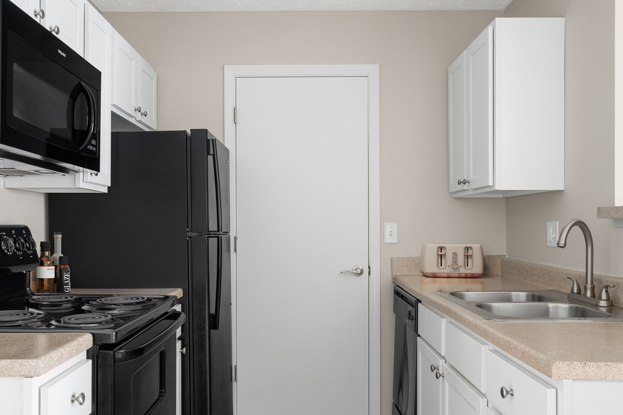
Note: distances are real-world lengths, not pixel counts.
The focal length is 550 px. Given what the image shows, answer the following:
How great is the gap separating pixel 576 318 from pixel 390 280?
50.9 inches

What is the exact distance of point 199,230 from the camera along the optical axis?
2.49 m

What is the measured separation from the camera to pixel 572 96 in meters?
2.46

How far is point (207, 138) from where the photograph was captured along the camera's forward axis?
8.23 feet

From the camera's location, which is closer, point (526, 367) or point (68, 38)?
point (526, 367)

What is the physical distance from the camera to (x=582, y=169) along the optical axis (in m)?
2.36

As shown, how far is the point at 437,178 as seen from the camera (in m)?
3.28

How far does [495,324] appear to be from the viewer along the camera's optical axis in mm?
1637

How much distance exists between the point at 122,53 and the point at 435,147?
70.8 inches

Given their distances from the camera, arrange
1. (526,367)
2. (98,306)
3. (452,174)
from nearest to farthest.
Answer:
(526,367)
(98,306)
(452,174)

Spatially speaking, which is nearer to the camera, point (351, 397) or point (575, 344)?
point (575, 344)

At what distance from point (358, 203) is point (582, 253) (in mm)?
1254

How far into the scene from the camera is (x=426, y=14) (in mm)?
3293

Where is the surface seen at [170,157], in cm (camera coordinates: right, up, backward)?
(-63, 22, -245)

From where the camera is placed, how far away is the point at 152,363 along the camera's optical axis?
1.81 meters

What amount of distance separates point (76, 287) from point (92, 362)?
1.08 m

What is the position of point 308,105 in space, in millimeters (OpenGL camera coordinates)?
(-19, 599, -3251)

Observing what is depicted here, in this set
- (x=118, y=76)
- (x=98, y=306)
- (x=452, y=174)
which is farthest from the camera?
(x=452, y=174)

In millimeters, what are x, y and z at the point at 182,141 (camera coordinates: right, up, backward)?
(-578, 296, -2455)

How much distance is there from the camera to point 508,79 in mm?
2539

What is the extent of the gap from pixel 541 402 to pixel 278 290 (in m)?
2.08

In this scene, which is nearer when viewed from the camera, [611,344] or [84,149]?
[611,344]

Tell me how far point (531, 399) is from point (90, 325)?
3.86 feet
